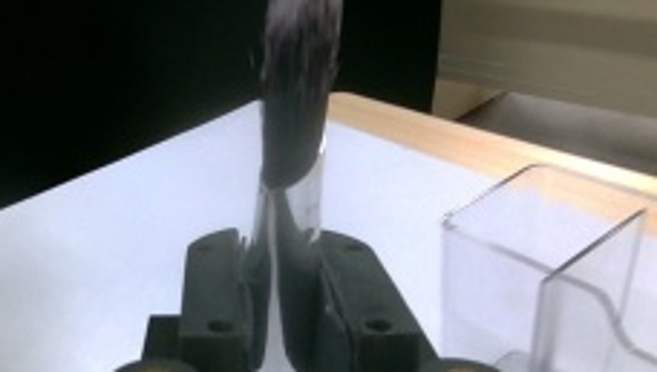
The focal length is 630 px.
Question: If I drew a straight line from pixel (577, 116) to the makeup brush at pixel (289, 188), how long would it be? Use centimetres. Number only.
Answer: 197.2

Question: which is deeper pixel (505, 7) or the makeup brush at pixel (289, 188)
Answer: pixel (505, 7)

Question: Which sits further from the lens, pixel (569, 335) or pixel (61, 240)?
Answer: pixel (61, 240)

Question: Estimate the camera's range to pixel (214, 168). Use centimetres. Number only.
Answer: 51.6

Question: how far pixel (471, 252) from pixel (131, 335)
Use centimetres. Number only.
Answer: 20.3

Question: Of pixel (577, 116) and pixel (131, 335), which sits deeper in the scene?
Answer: pixel (577, 116)

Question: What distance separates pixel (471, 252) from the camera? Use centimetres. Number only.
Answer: 23.0

